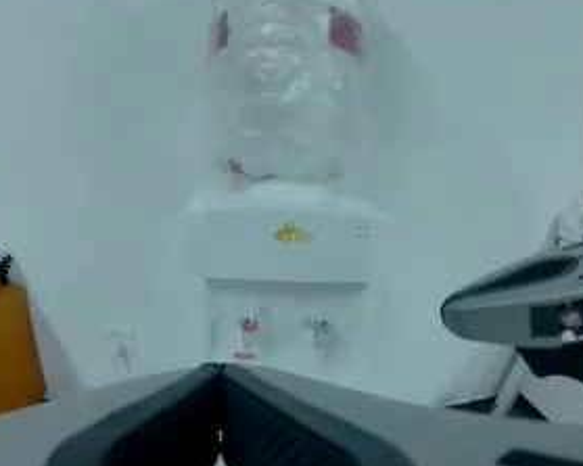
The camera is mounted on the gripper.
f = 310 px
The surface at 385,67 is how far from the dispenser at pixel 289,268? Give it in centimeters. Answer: about 54.2 centimeters
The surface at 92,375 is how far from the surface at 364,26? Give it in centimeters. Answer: about 106.7 centimeters
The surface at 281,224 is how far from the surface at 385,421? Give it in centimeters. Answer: about 35.8 centimeters
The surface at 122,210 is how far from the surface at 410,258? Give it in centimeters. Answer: about 73.5 centimeters
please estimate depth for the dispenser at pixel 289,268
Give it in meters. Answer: about 0.444 meters
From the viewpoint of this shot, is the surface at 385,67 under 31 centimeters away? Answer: no
